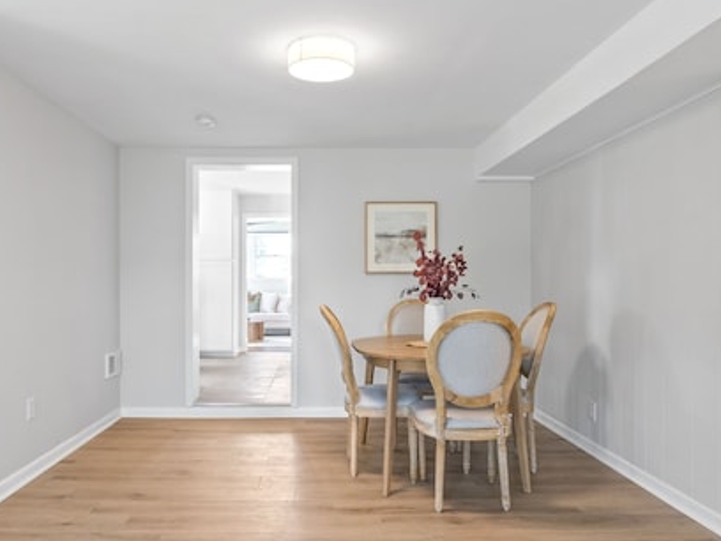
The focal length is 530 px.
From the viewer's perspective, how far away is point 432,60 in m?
2.84

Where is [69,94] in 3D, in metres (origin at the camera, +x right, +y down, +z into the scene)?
(-1.80, -1.08, 3.15)

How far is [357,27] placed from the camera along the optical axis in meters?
2.44

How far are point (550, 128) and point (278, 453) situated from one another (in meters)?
2.66

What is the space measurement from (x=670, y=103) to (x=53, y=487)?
3.85 m

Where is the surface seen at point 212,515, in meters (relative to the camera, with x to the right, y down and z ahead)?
(-0.73, 1.20, 2.49)

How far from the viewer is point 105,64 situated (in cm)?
274

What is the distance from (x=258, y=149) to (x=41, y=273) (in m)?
2.08

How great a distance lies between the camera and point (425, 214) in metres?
4.66

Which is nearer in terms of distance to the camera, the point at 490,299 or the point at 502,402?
the point at 502,402

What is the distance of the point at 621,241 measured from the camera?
336 centimetres

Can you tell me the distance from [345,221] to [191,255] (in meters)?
1.36

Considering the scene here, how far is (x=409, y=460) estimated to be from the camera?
3.43m

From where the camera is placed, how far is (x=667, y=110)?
2931 mm

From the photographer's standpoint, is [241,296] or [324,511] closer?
[324,511]

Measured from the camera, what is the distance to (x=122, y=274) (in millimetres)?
4373

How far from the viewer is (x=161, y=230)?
4410 mm

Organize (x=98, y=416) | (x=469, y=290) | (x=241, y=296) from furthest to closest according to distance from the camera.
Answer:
(x=241, y=296) > (x=469, y=290) > (x=98, y=416)

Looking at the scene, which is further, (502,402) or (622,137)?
(622,137)

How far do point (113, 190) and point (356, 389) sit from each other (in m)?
2.75

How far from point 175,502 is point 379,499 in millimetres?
1060

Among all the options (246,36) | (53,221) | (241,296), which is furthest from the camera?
(241,296)

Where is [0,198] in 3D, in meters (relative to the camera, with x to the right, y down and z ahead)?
(-1.90, -0.38, 2.64)
